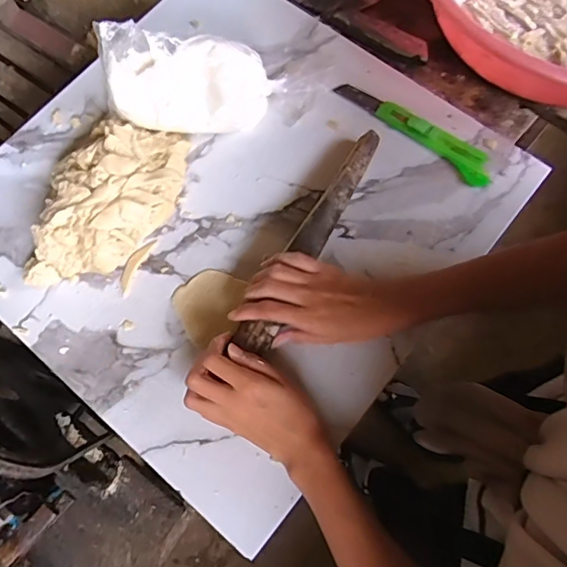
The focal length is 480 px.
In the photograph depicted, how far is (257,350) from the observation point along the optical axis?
1.439ft

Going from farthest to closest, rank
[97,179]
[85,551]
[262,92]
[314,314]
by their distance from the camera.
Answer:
[85,551] → [262,92] → [97,179] → [314,314]

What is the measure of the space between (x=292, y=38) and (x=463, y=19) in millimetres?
202

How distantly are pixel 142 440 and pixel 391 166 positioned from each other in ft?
1.243

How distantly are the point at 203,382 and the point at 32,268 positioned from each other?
223mm

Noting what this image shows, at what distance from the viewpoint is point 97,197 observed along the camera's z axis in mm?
471

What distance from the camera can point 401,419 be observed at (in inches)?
47.41

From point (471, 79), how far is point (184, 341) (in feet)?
1.450

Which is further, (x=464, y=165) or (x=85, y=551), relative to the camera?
(x=85, y=551)

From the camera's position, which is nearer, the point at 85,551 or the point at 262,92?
the point at 262,92

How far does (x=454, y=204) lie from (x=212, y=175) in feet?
0.861

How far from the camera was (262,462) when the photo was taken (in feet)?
1.460

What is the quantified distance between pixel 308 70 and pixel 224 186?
162 mm

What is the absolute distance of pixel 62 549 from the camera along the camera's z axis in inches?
24.64

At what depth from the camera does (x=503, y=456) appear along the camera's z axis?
431mm

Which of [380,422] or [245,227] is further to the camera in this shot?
[380,422]

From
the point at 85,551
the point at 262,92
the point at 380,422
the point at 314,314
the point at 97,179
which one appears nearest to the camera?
the point at 314,314

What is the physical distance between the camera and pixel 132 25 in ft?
1.486

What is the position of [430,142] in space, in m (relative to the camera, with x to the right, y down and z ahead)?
(0.161, -0.154, 0.525)

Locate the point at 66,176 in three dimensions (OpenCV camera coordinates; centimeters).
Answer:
(-21.9, -10.8, 48.5)

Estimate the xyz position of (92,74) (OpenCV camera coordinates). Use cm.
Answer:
(-22.5, -24.6, 56.5)

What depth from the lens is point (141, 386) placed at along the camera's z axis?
0.468 meters

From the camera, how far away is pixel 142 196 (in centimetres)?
48.4
